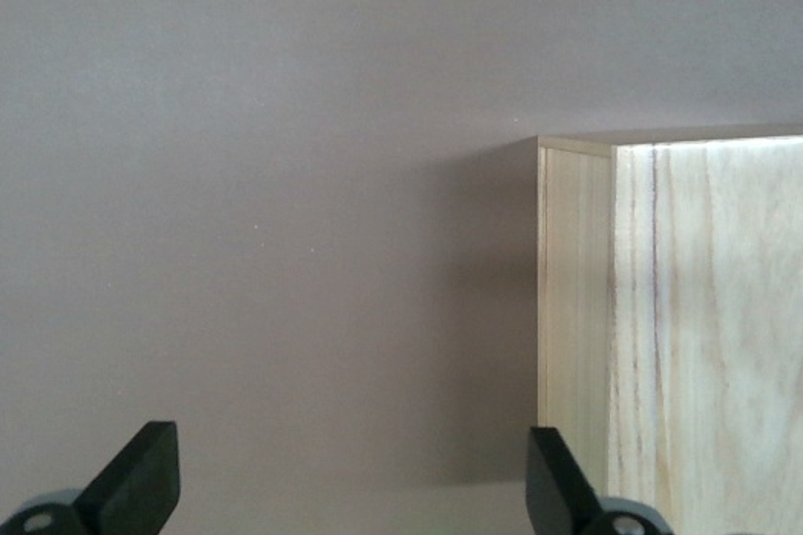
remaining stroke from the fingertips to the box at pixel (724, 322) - 29.2 cm.
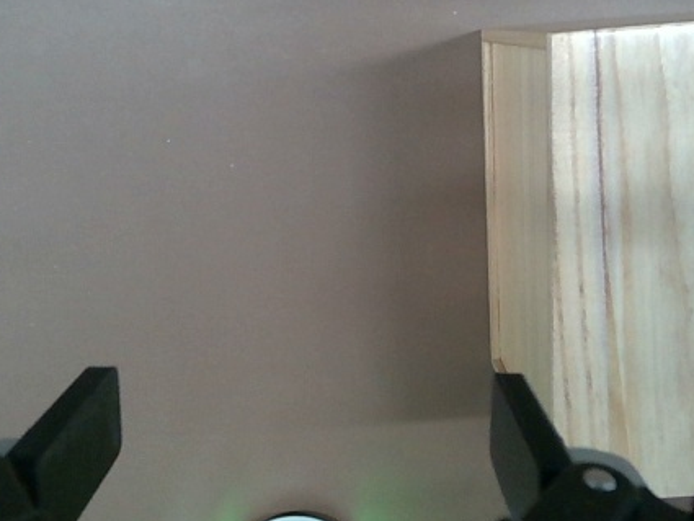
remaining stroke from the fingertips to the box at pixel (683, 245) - 25.5 cm.
